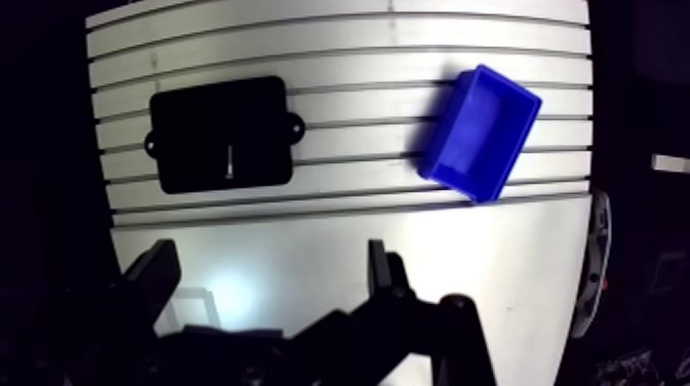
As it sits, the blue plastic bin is 2.8 inches tall.
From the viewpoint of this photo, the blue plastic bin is 21.2 inches away.
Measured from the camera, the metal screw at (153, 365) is 3.2 inches away.
